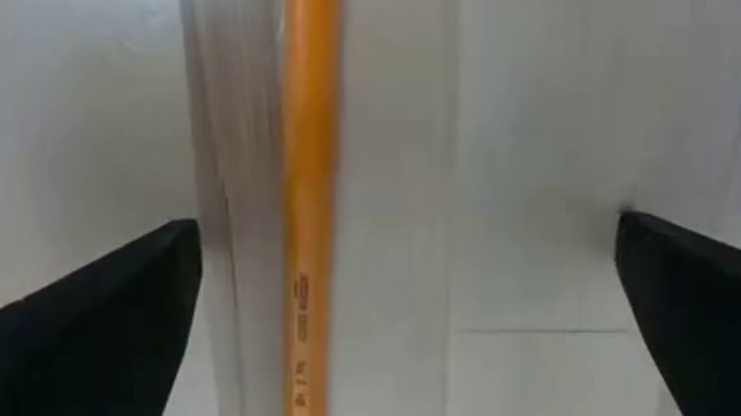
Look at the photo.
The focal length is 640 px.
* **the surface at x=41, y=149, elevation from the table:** 0.000 m
